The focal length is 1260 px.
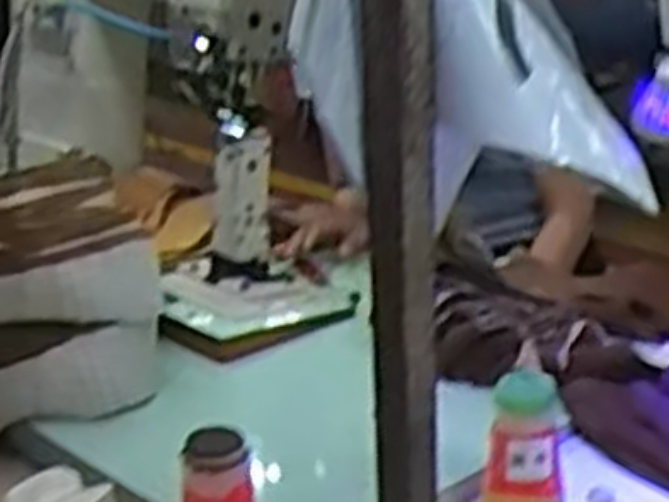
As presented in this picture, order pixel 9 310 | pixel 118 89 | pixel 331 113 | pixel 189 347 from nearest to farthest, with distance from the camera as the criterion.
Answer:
pixel 331 113
pixel 9 310
pixel 189 347
pixel 118 89

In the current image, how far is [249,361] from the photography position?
1.33 m

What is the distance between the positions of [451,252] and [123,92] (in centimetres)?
59.8

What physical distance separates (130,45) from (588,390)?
0.79 meters

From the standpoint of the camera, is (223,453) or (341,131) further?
(223,453)

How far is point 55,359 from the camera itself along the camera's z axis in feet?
3.76

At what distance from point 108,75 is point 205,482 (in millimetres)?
880

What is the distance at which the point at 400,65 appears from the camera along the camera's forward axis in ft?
2.29

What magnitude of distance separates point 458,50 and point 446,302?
505 mm

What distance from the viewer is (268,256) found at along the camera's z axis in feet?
4.70

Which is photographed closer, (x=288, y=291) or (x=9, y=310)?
(x=9, y=310)

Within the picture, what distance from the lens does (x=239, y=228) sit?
1.39m

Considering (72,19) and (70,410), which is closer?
(70,410)

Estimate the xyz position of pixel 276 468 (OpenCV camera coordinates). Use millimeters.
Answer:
(-69, 259, 1497)

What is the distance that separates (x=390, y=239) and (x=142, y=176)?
0.99m

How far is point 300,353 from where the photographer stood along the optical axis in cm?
138.5

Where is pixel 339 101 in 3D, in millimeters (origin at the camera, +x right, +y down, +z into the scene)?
(3, -83, 706)

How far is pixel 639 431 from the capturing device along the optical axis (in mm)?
1035

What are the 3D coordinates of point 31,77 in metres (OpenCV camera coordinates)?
(-0.364, -0.209, 1.553)

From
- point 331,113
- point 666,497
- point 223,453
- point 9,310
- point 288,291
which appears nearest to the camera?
point 331,113

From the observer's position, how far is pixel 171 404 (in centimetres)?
120.2

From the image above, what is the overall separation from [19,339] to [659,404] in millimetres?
569

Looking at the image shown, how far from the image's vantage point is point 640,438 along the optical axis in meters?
1.03
